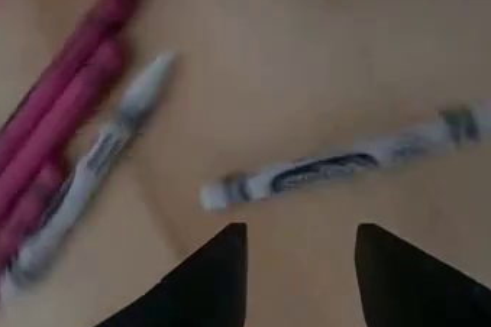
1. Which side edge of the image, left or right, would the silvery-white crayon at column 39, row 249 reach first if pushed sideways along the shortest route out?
left
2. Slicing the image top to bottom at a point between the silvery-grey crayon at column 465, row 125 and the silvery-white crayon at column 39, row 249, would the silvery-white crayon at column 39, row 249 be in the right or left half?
left
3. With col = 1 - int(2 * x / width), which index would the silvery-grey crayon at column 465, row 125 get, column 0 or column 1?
column 0
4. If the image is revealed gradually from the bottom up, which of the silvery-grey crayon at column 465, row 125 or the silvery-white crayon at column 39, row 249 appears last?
the silvery-grey crayon
